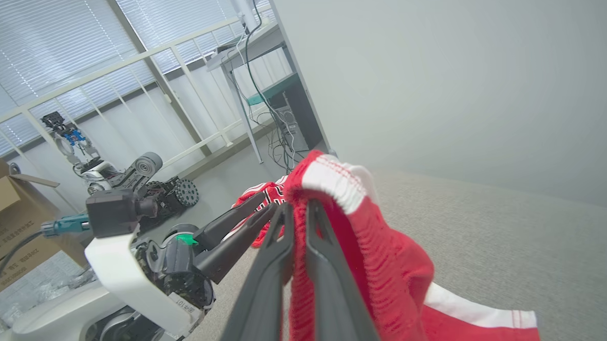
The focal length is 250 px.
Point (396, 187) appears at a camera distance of 47.6 centimeters.
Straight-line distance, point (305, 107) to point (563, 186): 130.6 centimeters.
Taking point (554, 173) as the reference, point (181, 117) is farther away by 161.4 centimeters.
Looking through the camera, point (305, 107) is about 163.1 centimeters away.
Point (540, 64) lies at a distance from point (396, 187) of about 33.9 centimeters.
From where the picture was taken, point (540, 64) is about 45.6 centimeters away.
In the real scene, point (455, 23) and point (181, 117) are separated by 209.9 centimeters, point to point.
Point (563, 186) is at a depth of 52.0 centimeters.
